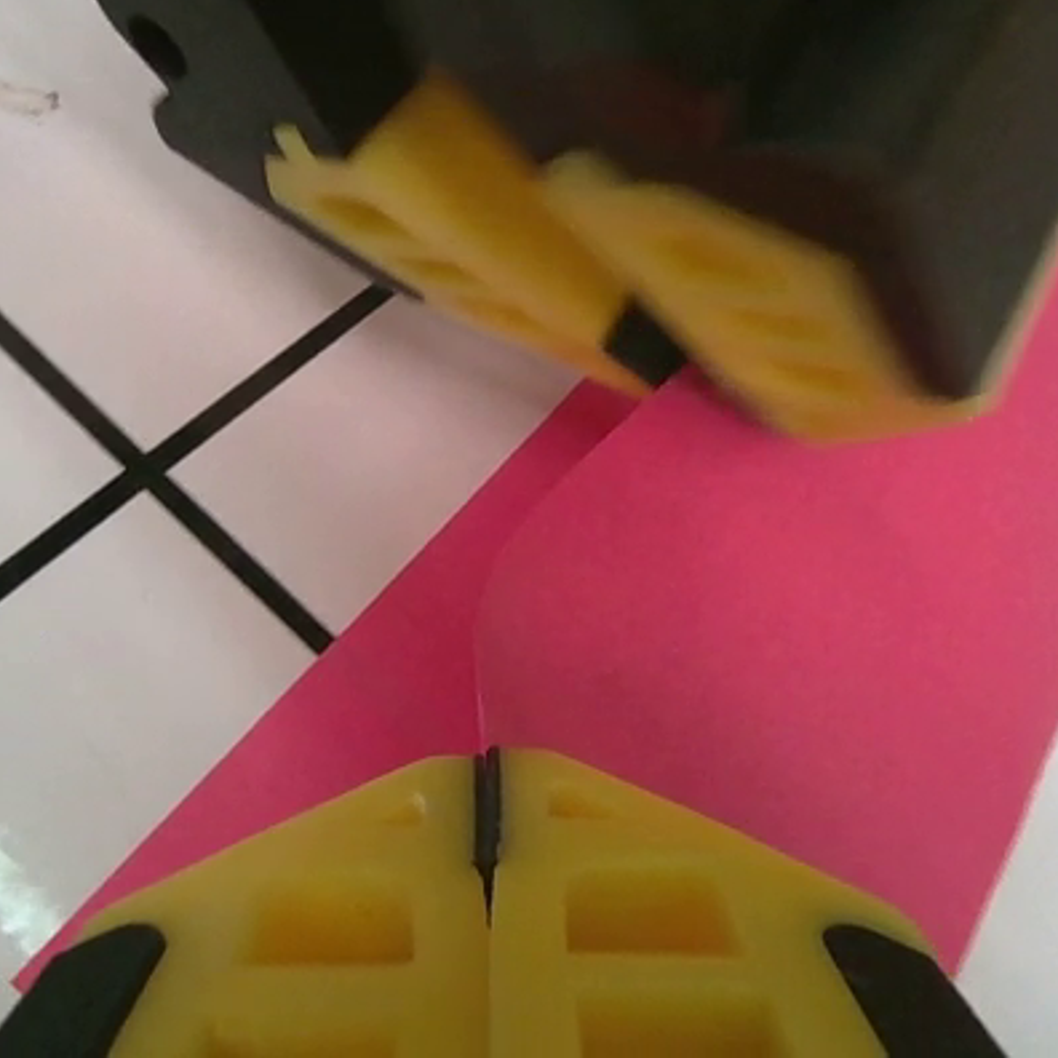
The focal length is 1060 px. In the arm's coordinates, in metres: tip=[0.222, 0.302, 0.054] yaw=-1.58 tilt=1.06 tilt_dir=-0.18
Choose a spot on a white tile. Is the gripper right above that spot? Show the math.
White tile: at (36, 744)
Spot straight below the gripper: (383, 898)
Offset right in the picture ≈ -0.043 m
Offset up in the picture ≈ 0.016 m
Picture right, in the arm's axes = (cos(yaw), sin(yaw)) = (cos(-1.58), sin(-1.58)) = (-0.009, -1.000)
Picture up, in the arm's axes = (-sin(yaw), cos(yaw)) = (1.000, -0.009)
Move = offset right · picture right + offset up · picture up = -0.043 · (-0.009, -1.000) + 0.016 · (1.000, -0.009) = (0.016, 0.043) m
Target = tip + move = (0.222, 0.302) + (0.016, 0.043) = (0.238, 0.345) m
Length of the move = √(0.016² + 0.043²) = 0.046 m
Lined up (within 0.02 m)? 0.046 ≥ 0.02, so no
